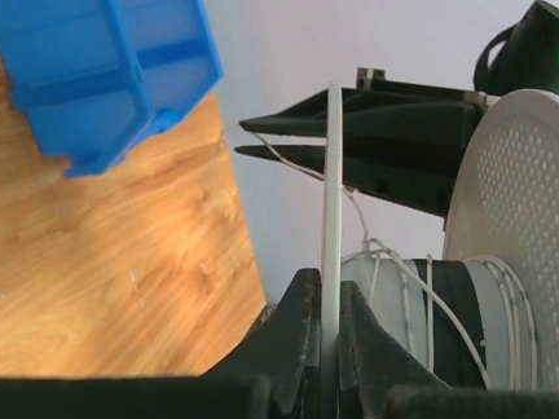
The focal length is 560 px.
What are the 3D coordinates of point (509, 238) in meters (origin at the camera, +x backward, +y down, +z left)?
(-0.176, 0.009, -0.075)

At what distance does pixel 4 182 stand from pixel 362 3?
0.545 m

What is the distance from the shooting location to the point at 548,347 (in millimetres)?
142

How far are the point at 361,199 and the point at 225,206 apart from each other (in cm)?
21.7

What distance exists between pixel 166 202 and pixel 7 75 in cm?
23.0

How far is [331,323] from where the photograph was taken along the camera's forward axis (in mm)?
102

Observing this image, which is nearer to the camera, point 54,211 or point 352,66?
point 54,211

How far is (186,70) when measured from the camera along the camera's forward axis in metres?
0.539

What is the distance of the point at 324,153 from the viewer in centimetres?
31.0

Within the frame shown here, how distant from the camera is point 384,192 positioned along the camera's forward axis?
307 mm

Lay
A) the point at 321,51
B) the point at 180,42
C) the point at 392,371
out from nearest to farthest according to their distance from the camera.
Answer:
1. the point at 392,371
2. the point at 180,42
3. the point at 321,51

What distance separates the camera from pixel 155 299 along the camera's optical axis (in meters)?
0.595

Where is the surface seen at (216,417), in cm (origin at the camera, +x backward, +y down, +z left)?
(-3.3, 1.2, 0.4)

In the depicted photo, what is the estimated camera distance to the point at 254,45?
839 millimetres

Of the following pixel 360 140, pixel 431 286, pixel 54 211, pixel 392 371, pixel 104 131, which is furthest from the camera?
pixel 54 211

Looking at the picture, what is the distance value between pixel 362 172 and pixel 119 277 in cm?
31.8

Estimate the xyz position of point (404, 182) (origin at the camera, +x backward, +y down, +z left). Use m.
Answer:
(-0.301, -0.015, -0.069)

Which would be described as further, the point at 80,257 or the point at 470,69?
the point at 470,69

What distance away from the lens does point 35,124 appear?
457mm

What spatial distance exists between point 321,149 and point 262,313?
58.3cm

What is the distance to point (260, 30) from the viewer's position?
0.830 meters

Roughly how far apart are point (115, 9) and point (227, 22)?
475 mm

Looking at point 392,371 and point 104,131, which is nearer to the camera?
point 392,371
